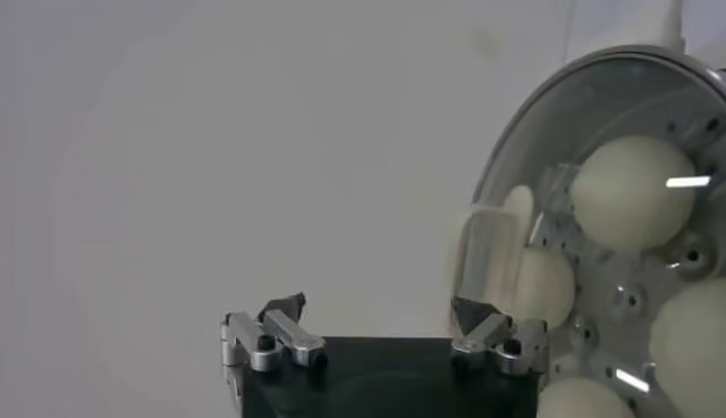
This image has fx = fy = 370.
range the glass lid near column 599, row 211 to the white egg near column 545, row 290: 86 millimeters
